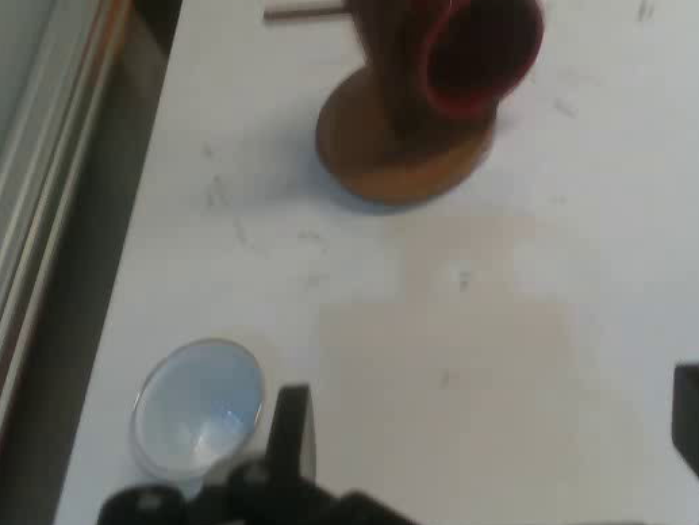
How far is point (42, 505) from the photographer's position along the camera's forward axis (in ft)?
2.264

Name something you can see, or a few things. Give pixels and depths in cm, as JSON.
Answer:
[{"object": "red mug", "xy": [476, 31], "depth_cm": 63.1}, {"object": "white mug", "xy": [196, 410], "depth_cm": 54.7}]

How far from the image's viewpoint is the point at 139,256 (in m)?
0.680

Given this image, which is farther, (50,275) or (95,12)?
(95,12)

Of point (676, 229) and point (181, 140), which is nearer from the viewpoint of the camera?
point (676, 229)

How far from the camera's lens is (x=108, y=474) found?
22.84 inches

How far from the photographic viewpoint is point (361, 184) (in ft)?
2.077

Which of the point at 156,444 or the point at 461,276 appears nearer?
the point at 156,444

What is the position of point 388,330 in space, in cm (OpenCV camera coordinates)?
(2.8, 4.8, 57.8)

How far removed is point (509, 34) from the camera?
1.982 feet

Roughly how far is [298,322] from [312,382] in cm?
5.1

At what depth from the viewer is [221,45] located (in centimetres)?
79.3

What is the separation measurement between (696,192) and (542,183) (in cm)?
10.3

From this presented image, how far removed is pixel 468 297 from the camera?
0.574 meters

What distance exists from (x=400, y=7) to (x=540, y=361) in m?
0.248

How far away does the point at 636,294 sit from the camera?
541 mm

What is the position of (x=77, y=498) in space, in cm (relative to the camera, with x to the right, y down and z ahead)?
(-19.1, 16.6, 57.7)

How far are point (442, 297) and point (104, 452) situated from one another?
267 mm
